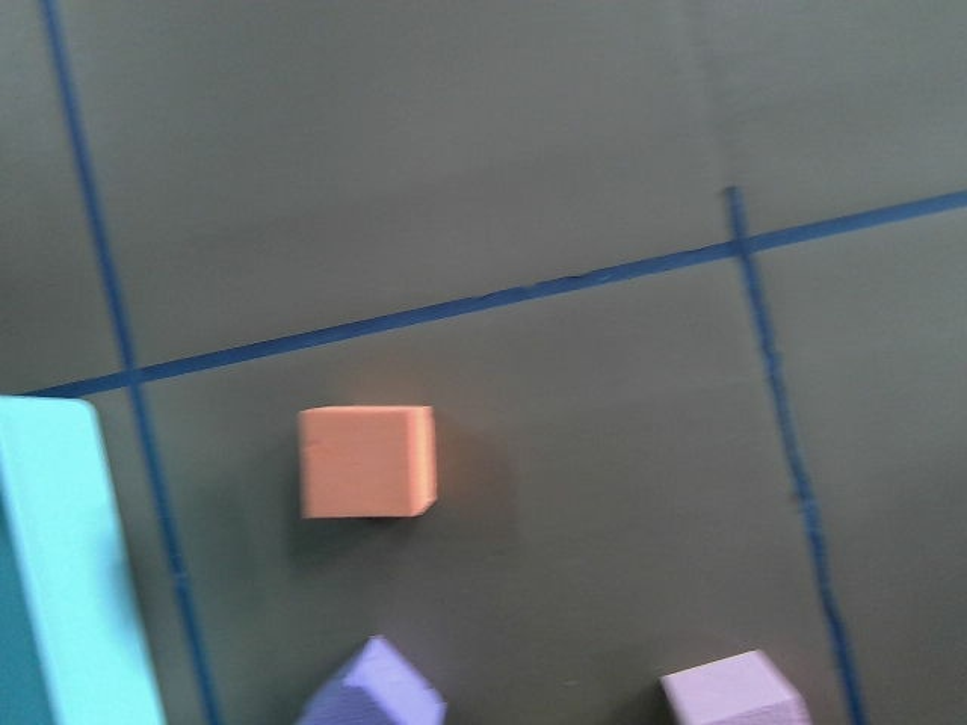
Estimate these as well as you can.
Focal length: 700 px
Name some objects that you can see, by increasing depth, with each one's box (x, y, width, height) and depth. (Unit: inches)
orange cube: [299, 406, 138, 112], 15.1 in
pink block: [662, 651, 149, 74], 15.1 in
purple triangular block: [298, 636, 148, 89], 15.4 in

